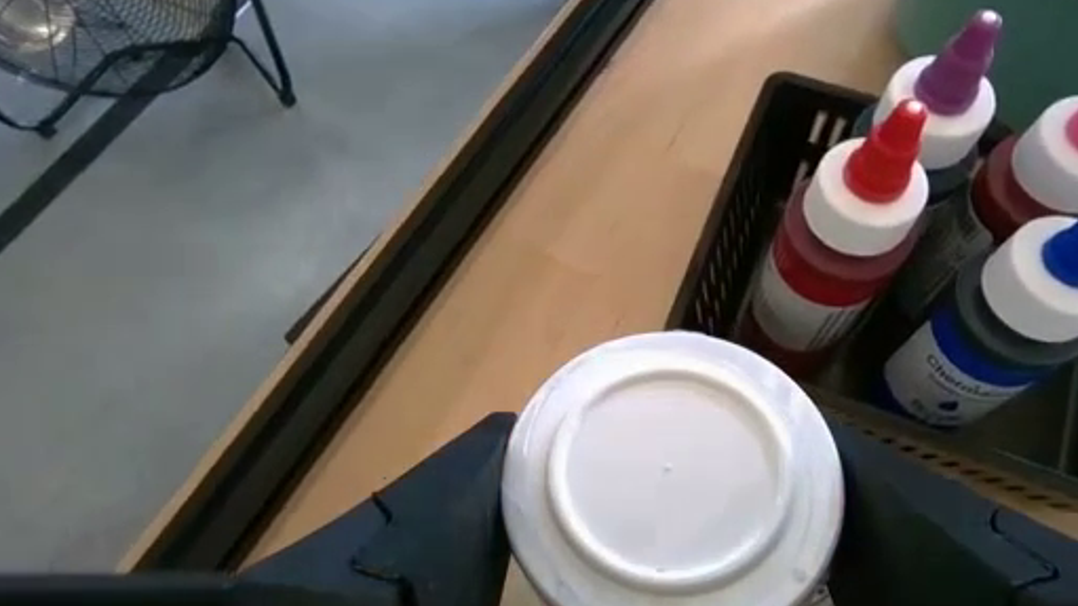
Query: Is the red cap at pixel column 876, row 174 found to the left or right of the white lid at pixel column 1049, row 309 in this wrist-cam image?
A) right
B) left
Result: B) left
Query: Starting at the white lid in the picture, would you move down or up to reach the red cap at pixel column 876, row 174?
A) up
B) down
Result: A) up
